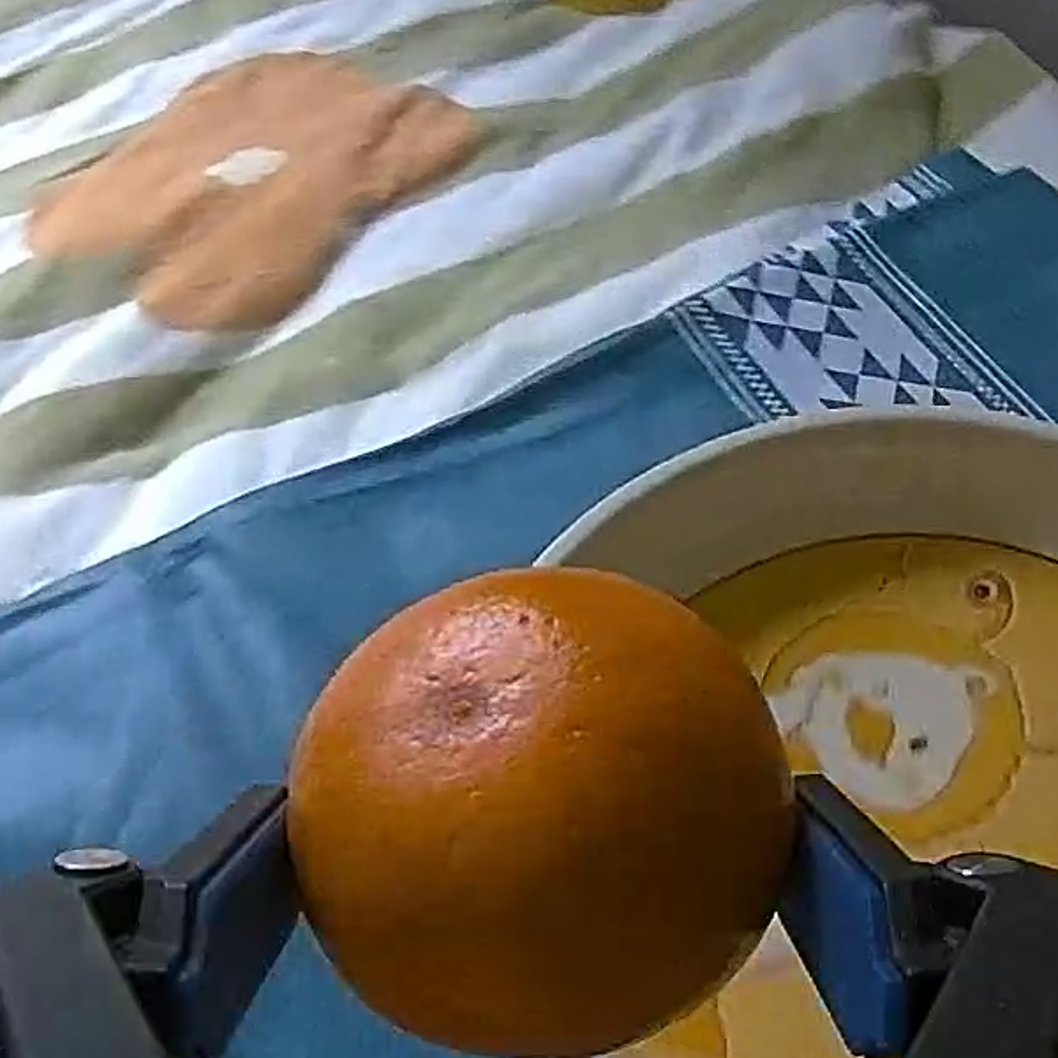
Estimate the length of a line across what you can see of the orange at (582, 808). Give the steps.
True size ≈ 5.2 cm
Endpoints: (292, 857), (791, 774)
Apparent size = sqrt((791 - 292)^2 + (857 - 774)^2) = 506 px
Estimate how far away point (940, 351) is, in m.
0.37
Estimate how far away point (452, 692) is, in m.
0.13
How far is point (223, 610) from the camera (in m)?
0.34
